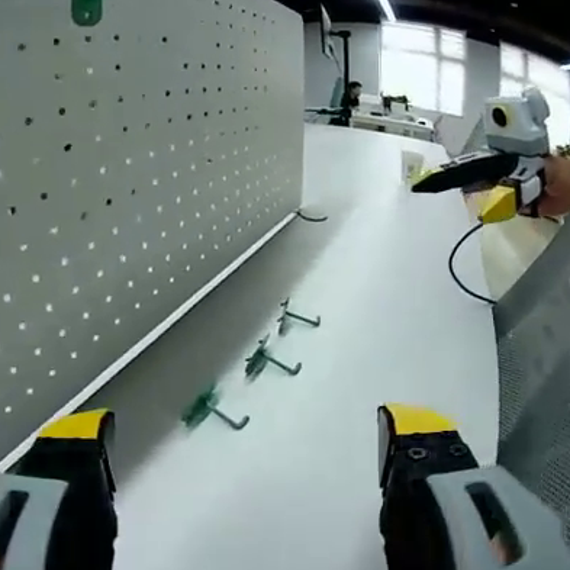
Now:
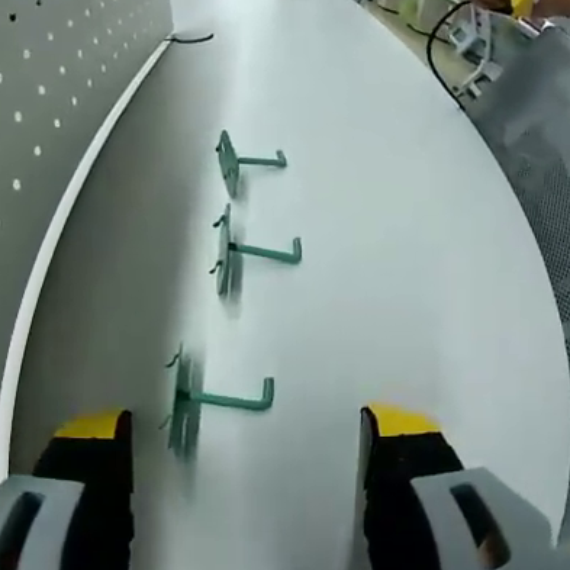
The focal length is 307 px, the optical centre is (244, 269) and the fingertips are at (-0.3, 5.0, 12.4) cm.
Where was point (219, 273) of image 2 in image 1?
[249, 361]
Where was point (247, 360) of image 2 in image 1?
[243, 405]
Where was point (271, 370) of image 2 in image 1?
[251, 415]
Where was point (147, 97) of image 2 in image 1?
[253, 265]
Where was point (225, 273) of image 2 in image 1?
[252, 363]
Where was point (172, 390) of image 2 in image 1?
[198, 396]
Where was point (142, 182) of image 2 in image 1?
[233, 308]
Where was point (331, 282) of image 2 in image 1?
[307, 391]
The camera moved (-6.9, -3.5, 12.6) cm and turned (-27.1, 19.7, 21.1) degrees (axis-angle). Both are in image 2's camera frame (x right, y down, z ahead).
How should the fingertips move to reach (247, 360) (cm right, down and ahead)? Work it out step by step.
Same point in image 1: (243, 405)
Lens distortion: too large to triangulate
Estimated depth ≈ 13.3 cm
Right of the camera ≈ 0.1 cm
Down from the camera ≈ 4.1 cm
Offset = (right, down, depth) − fingertips = (0.1, 4.1, 13.3) − (-0.3, 5.0, 12.4) = (0.4, -0.9, 0.9) cm
Between the fingers? maybe
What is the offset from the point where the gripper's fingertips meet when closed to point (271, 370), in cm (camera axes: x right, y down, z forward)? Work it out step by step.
Same point in image 1: (251, 415)
Lens distortion: too large to triangulate
Estimated depth ≈ 13.1 cm
Right of the camera ≈ 1.2 cm
Down from the camera ≈ 4.5 cm
Offset = (right, down, depth) − fingertips = (1.2, 4.5, 13.1) − (-0.3, 5.0, 12.4) = (1.5, -0.5, 0.7) cm
Between the fingers? maybe
